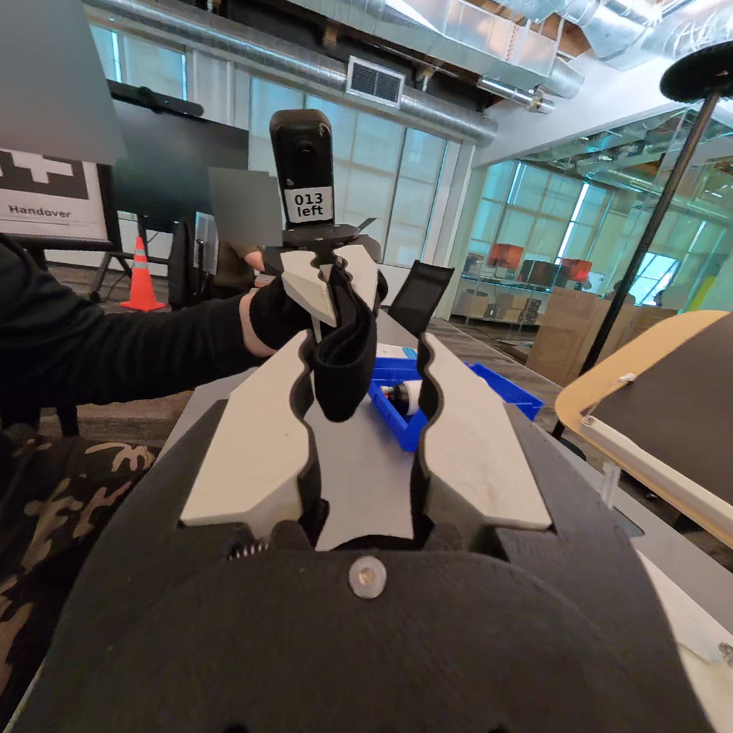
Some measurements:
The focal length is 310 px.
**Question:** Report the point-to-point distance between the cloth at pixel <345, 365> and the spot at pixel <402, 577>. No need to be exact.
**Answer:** Around 8 cm, point to point.

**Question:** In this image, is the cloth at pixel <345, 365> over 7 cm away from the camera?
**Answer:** Yes

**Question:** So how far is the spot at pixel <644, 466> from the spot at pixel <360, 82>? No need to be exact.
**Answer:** It comes to 482 cm.

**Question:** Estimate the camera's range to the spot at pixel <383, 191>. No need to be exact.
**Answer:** It's 500 cm away.

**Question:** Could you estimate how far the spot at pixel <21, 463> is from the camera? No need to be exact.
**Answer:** Looks like 36 cm.

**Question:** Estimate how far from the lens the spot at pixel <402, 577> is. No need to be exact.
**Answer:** Close to 5 cm.

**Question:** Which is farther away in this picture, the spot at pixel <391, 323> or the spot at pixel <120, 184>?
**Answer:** The spot at pixel <120, 184>, by depth.

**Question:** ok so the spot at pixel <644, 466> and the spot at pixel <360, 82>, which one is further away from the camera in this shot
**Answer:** The spot at pixel <360, 82>.

